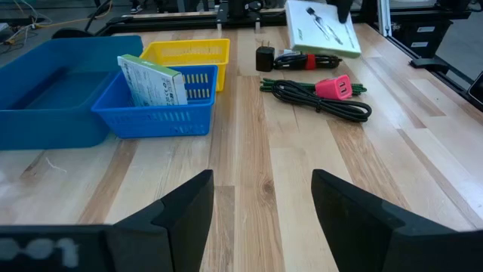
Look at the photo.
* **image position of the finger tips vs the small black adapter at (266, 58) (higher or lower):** Lower
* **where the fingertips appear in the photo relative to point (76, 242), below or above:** Above
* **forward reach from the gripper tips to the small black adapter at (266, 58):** 16 inches
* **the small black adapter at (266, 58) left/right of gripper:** Right
